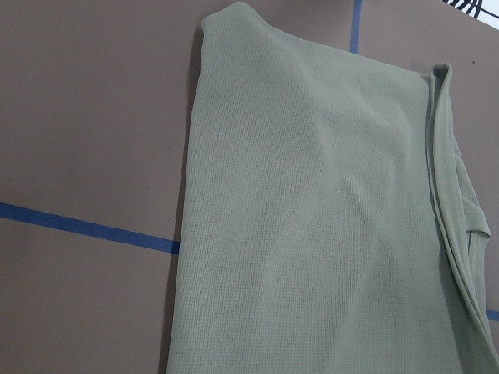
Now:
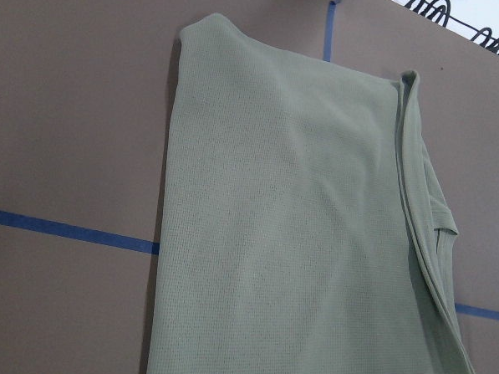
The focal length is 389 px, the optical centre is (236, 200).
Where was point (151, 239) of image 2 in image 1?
[171, 238]
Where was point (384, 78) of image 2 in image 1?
[414, 71]
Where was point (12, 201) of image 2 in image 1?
[28, 196]
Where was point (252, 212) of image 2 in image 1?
[275, 210]
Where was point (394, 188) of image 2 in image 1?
[424, 187]
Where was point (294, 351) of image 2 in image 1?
[319, 358]
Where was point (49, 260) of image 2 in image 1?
[66, 259]
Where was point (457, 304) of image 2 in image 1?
[490, 310]
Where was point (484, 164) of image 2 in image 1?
out of view
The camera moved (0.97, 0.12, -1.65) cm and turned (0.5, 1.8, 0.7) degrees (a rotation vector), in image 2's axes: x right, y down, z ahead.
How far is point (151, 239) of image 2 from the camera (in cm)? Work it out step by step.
In image 1: (171, 238)
Lens distortion: small
With the camera's turn undone = (171, 238) rotated by (-0.5, -1.8, -0.7) degrees = (159, 243)
Disparity in x = 159 - 151 = 8 px, too small to triangulate
Depth ≈ 32.0 cm
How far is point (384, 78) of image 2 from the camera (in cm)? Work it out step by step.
In image 1: (414, 71)
Lens distortion: small
With the camera's turn undone = (414, 71) rotated by (-0.5, -1.8, -0.7) degrees = (397, 74)
Disparity in x = 397 - 384 = 13 px
Pixels from centre = 397 - 236 = 161 px
Depth = (focal length · move right - pixels from centre · move ahead) / disparity = (389 · 0.97 - 161 · (-1.65)) / 13 = (377.33 - (-265.65)) / 13 = 642.98 / 13 = 49.5 cm
